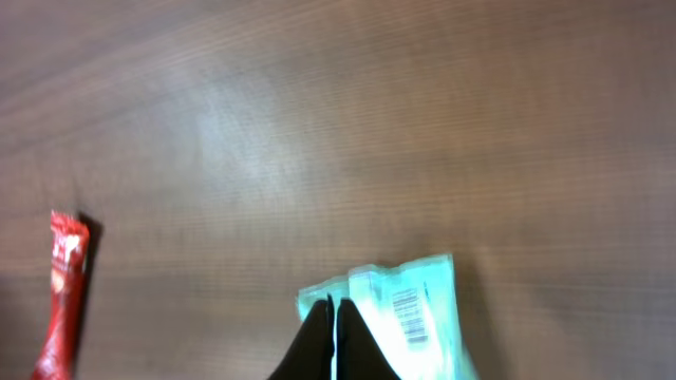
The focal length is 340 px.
> Sweeping a vertical line from the image's left edge toward its right, would it reach the red Nescafe stick sachet at (71, 233) before the packet at (402, 296)?
yes
> Which direction, left or right, is a sideways-moving arm going if it passes over the packet at (402, 296) before the red Nescafe stick sachet at (71, 233)?
left
> In a nearest-first ordering of the packet at (402, 296) and the red Nescafe stick sachet at (71, 233) by distance from the camera, would placing the red Nescafe stick sachet at (71, 233) first be correct or wrong?
wrong
